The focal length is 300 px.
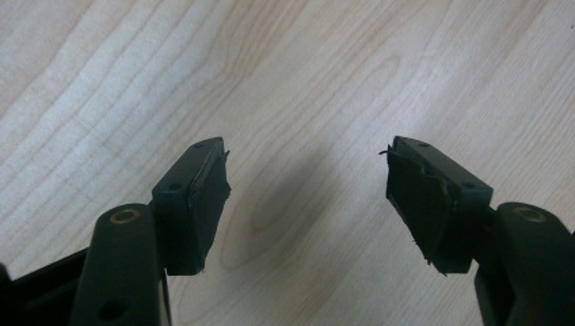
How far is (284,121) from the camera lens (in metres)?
0.134

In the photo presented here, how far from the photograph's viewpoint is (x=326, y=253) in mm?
136

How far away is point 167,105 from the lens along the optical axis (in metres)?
0.129

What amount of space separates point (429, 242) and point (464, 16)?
4.83 inches

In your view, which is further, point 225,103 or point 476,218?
point 225,103

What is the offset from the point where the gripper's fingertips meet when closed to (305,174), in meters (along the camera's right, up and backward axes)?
(-0.002, -0.003, -0.023)

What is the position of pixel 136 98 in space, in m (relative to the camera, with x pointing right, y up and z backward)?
(-0.066, 0.028, -0.128)

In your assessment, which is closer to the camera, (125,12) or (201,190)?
(201,190)

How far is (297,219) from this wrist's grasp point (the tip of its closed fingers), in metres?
0.033

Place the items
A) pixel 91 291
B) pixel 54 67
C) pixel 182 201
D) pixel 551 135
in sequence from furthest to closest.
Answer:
pixel 551 135
pixel 54 67
pixel 182 201
pixel 91 291

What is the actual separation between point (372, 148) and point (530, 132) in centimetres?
8.4

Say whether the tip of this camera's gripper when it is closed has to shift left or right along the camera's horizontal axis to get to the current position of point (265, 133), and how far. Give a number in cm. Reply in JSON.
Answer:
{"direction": "left", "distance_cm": 2.0}

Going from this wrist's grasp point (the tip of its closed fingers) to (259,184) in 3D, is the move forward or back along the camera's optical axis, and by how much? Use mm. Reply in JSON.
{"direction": "forward", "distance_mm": 21}

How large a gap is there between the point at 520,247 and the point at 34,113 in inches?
6.76

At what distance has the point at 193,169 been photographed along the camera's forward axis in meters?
0.083

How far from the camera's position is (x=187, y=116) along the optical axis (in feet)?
0.427

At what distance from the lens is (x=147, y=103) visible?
12.8cm

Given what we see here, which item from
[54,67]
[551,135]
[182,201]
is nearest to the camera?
[182,201]

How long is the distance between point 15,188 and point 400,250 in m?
0.172

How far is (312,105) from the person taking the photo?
136 millimetres

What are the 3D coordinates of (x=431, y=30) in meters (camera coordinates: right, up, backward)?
(0.070, 0.064, -0.142)

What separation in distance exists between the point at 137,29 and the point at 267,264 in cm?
11.9

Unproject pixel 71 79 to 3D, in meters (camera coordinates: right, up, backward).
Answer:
(-0.093, 0.036, -0.125)

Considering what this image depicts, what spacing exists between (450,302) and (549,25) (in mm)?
148

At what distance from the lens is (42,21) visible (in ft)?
0.407

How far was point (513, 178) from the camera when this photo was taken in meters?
0.146

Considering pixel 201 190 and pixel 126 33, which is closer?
pixel 201 190
